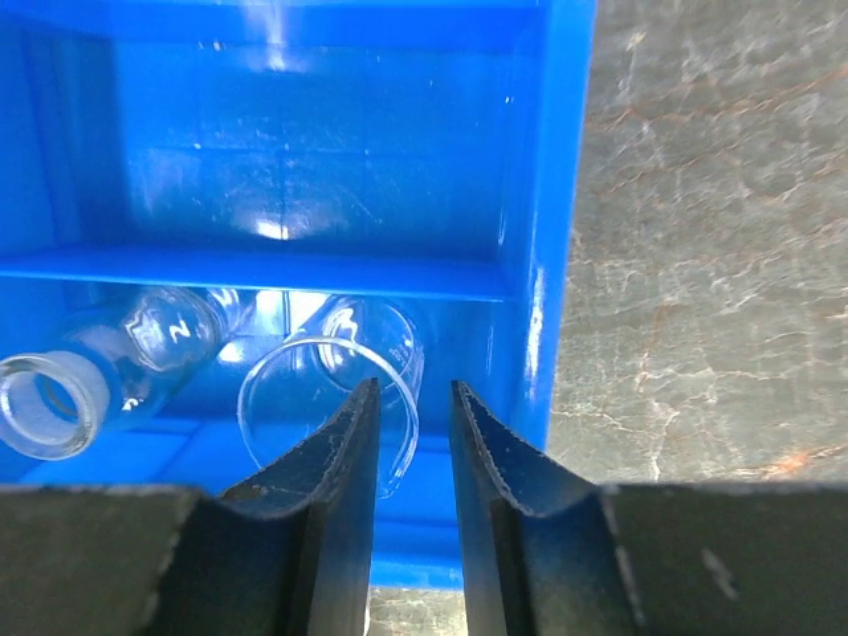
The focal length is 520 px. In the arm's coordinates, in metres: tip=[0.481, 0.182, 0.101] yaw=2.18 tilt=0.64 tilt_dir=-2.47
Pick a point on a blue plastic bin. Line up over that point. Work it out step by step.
Blue plastic bin: at (380, 149)
Where the gripper would land: (424, 326)
Offset right in the image ~ -0.016 m
Offset up in the image ~ 0.072 m
Image right, in the arm's axes = (cos(yaw), sin(yaw)) = (cos(2.18), sin(2.18)) = (-0.572, 0.820)
Image up, in the arm's axes = (-sin(yaw), cos(yaw)) = (-0.820, -0.572)
Move = offset right * image right + offset up * image up = -0.016 * (-0.572, 0.820) + 0.072 * (-0.820, -0.572) = (-0.050, -0.054) m
New position = tip + move = (0.481, 0.182) + (-0.050, -0.054) = (0.431, 0.128) m
Distance to move = sqrt((-0.050)**2 + (-0.054)**2) = 0.074 m
Already lined up (within 0.02 m)? 0.074 >= 0.02, so no
